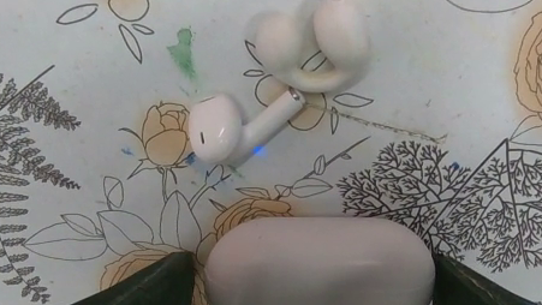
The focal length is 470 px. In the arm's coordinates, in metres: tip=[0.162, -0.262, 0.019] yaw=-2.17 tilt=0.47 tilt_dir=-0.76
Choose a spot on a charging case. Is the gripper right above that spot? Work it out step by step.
Charging case: at (286, 279)
Going straight down, the gripper lands at: (311, 265)
Gap right in the picture ≈ -0.008 m
Gap up in the picture ≈ 0.008 m (measured parallel to the ground, though from here the point appears below the landing spot)
Picture right, in the arm's axes = (cos(yaw), sin(yaw)) = (cos(-2.17), sin(-2.17)) = (-0.564, -0.826)
Picture up, in the arm's axes = (-sin(yaw), cos(yaw)) = (0.826, -0.564)
Move = gap right * picture right + gap up * picture up = -0.008 * (-0.564, -0.826) + 0.008 * (0.826, -0.564) = (0.011, 0.002) m
New position = tip + move = (0.162, -0.262) + (0.011, 0.002) = (0.173, -0.260) m
Length of the move = sqrt(0.011^2 + 0.002^2) = 0.011 m
Lined up (within 0.02 m)? 0.011 < 0.02, so yes
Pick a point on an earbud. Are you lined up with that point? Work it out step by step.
Earbud: at (340, 24)
Going straight down, the gripper lands at: (311, 265)
Gap right in the picture ≈ 0.007 m
Gap up in the picture ≈ 0.071 m
Picture right, in the arm's axes = (cos(yaw), sin(yaw)) = (cos(-2.17), sin(-2.17)) = (-0.564, -0.826)
Picture up, in the arm's axes = (-sin(yaw), cos(yaw)) = (0.826, -0.564)
Move = gap right * picture right + gap up * picture up = 0.007 * (-0.564, -0.826) + 0.071 * (0.826, -0.564) = (0.055, -0.046) m
New position = tip + move = (0.162, -0.262) + (0.055, -0.046) = (0.217, -0.308) m
Length of the move = sqrt(0.055^2 + (-0.046)^2) = 0.072 m
Lined up (within 0.02 m)? 0.072 >= 0.02, so no
